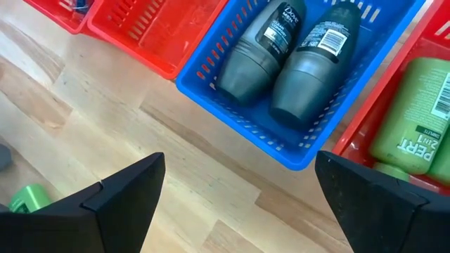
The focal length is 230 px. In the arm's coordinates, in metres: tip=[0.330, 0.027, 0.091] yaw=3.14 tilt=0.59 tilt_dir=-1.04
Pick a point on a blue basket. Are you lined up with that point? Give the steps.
Blue basket: at (394, 11)
Where the gripper would land: (271, 162)
Error right in the image: about 0.097 m
Error up in the image: about 0.112 m
Image right, in the arm's axes = (cos(yaw), sin(yaw)) = (cos(3.14), sin(3.14)) = (-1.000, 0.002)
Image up, in the arm's axes = (-sin(yaw), cos(yaw)) = (-0.002, -1.000)
Move = error right * image right + error up * image up = 0.097 * (-1.000, 0.002) + 0.112 * (-0.002, -1.000) = (-0.097, -0.112) m
Target = tip + move = (0.330, 0.027) + (-0.097, -0.112) = (0.233, -0.085) m
Distance to move = sqrt((-0.097)^2 + (-0.112)^2) = 0.148 m
Lined up (within 0.02 m)? 0.148 >= 0.02, so no
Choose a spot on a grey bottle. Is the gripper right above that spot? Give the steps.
Grey bottle: at (310, 79)
Where the gripper would land: (271, 162)
Error right in the image: about 0.034 m
Error up in the image: about 0.059 m
Image right, in the arm's axes = (cos(yaw), sin(yaw)) = (cos(3.14), sin(3.14)) = (-1.000, 0.002)
Image up, in the arm's axes = (-sin(yaw), cos(yaw)) = (-0.002, -1.000)
Move = error right * image right + error up * image up = 0.034 * (-1.000, 0.002) + 0.059 * (-0.002, -1.000) = (-0.034, -0.059) m
Target = tip + move = (0.330, 0.027) + (-0.034, -0.059) = (0.296, -0.032) m
Distance to move = sqrt((-0.034)^2 + (-0.059)^2) = 0.068 m
Lined up (within 0.02 m)? 0.068 >= 0.02, so no
